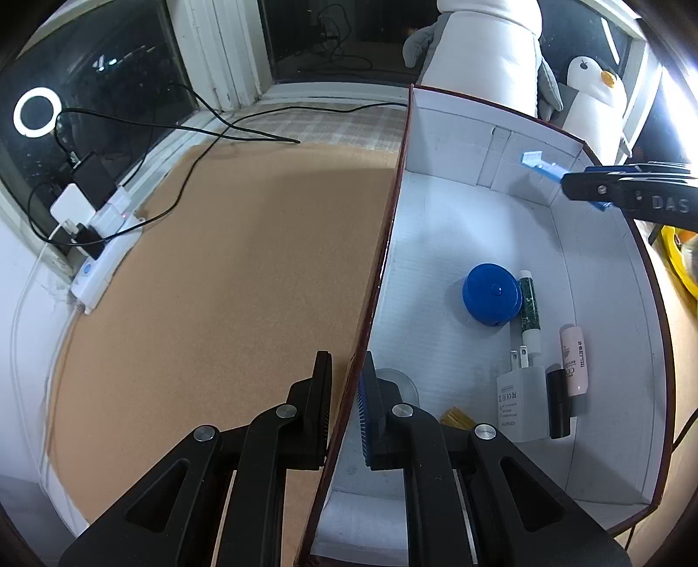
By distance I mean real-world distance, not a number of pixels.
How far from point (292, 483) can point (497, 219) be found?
287 millimetres

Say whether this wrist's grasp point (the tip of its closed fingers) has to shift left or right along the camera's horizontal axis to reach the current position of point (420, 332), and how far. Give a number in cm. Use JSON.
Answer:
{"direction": "right", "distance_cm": 5.4}

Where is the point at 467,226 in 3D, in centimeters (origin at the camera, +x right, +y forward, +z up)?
(11.5, 22.6, 5.9)

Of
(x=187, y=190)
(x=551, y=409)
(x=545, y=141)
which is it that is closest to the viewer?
(x=551, y=409)

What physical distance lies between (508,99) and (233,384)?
39.4 centimetres

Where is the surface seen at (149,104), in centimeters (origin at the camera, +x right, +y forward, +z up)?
(-32.0, 27.0, 30.6)

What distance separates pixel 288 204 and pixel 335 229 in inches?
2.35

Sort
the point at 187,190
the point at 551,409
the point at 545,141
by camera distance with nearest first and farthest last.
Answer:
1. the point at 551,409
2. the point at 545,141
3. the point at 187,190

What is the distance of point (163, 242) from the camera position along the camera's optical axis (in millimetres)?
243

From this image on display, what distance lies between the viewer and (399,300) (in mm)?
194

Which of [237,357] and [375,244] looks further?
[375,244]

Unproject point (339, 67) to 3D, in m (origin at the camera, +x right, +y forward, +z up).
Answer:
(-0.008, 0.360, 0.400)

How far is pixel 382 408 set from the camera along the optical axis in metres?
0.080

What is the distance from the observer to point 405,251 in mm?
215

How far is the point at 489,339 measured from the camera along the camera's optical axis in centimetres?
17.5

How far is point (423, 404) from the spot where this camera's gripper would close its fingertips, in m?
0.070

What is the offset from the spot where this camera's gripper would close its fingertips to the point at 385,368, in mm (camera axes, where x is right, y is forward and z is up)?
(27, 36, -16)

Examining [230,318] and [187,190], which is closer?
[230,318]

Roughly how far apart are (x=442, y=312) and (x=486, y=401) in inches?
2.90

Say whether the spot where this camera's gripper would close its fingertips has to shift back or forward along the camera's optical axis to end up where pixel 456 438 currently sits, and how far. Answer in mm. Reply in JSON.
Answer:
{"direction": "back", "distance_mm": 63}

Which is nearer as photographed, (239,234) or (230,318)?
(230,318)

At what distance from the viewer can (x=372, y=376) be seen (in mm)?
96

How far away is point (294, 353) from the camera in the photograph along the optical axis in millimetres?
181

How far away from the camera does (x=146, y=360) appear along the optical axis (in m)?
0.180

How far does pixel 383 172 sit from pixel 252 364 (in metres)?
0.230

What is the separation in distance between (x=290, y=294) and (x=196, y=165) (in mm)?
273

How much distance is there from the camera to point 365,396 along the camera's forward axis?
8.6cm
